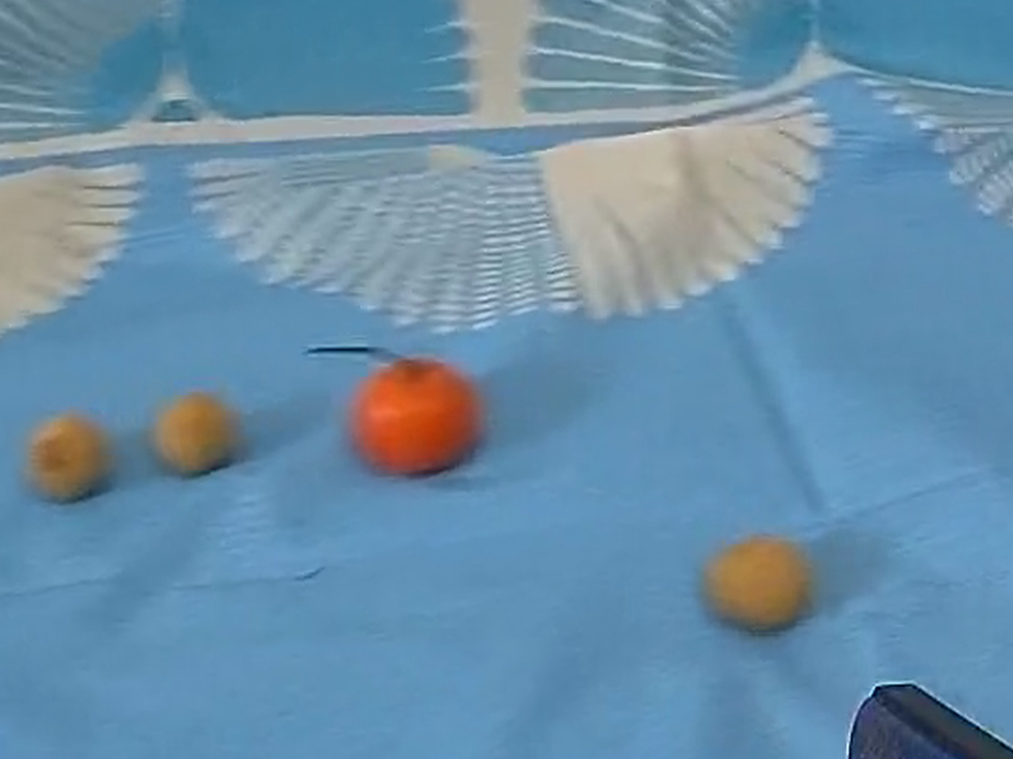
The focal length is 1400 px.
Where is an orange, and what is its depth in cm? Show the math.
Pixel: (411, 420)
Edges: (349, 416), (480, 416)
Size in pixels = 480 − 349 = 131 px
Actual size ≈ 4.0 cm
Distance = focal length × actual size ÷ size in pixels = 1400 × 4.0 ÷ 131 = 42.7 cm
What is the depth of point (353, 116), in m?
0.610
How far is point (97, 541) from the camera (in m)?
0.416
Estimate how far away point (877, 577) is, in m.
0.378
